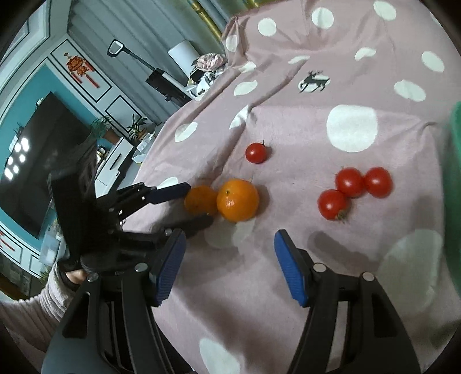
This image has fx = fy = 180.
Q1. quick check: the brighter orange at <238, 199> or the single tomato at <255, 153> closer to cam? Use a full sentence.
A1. In the comparison between the brighter orange at <238, 199> and the single tomato at <255, 153>, the closer to the camera is the brighter orange.

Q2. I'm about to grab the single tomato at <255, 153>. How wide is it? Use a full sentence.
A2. The single tomato at <255, 153> is roughly 3.1 cm across.

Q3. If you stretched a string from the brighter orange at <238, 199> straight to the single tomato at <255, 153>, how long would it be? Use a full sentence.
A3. The segment joining the brighter orange at <238, 199> and the single tomato at <255, 153> has a length of 8.1 cm.

